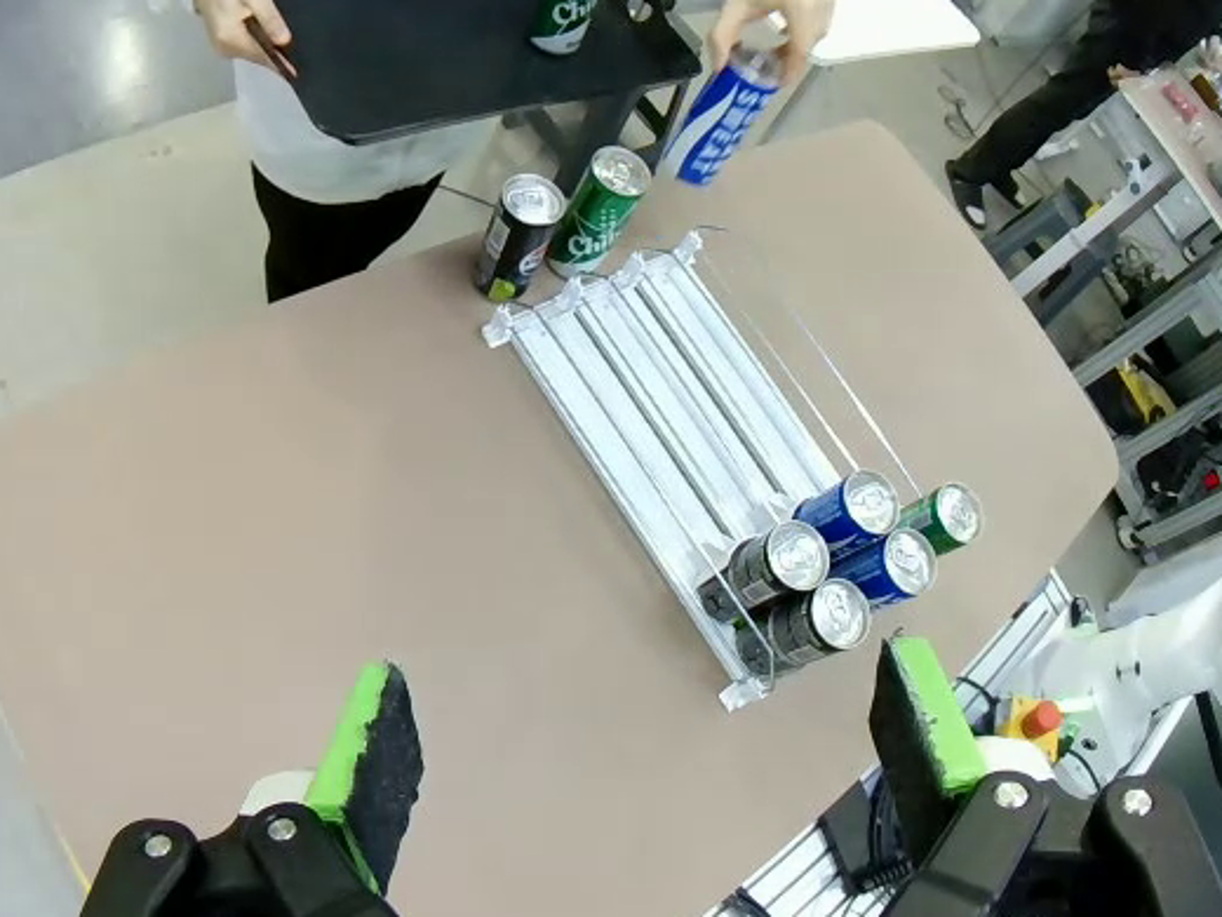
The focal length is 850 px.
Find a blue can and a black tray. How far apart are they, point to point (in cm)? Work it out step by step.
Blue can: pixel (854, 511), depth ≈ 60.1 cm
Black tray: pixel (410, 17), depth ≈ 68.0 cm
Difference in the image plane ≈ 55.0 cm
Depth difference = 68.0 - 60.1 = 7.9 cm
Distance = √(difference in the image plane² + depth difference²) = √(55.0² + 7.9²) = 55.6 cm
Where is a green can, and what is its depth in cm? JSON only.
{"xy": [948, 516], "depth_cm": 63.0}
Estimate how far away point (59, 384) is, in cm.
140.8
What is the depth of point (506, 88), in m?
0.686
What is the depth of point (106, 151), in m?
1.635
